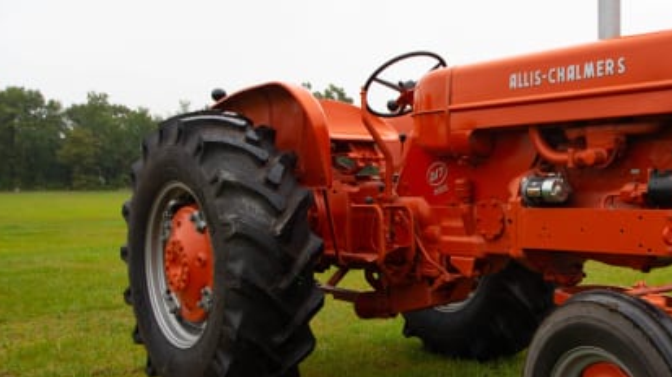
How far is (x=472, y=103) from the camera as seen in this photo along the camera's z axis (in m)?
4.06

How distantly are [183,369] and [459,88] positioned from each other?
2.04 metres

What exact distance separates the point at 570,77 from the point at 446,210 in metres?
1.10

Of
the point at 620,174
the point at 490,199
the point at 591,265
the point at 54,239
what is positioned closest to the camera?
the point at 620,174

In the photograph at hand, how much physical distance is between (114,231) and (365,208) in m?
16.4

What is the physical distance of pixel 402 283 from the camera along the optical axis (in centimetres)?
468

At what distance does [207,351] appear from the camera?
4.32 m

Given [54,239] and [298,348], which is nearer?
[298,348]

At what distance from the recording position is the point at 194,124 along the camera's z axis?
15.9 feet

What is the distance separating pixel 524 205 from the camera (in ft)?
12.2

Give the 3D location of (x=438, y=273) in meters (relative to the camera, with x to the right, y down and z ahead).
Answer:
(0.54, 0.45, 4.36)

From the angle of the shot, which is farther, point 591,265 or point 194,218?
point 591,265

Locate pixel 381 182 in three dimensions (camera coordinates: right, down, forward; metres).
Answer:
(0.27, -0.03, 4.88)

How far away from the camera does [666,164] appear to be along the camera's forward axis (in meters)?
3.23

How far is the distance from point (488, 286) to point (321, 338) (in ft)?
5.70

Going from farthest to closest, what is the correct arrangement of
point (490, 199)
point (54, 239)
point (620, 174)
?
point (54, 239) > point (490, 199) > point (620, 174)

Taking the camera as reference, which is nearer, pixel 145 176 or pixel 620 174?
pixel 620 174

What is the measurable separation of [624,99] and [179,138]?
256 cm

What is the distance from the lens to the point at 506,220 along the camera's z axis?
12.8 feet

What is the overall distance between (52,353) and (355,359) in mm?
2110

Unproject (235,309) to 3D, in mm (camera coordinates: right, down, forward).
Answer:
(-467, 582, 4135)

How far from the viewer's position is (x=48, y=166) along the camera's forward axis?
80080 millimetres

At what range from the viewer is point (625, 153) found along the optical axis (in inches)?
134
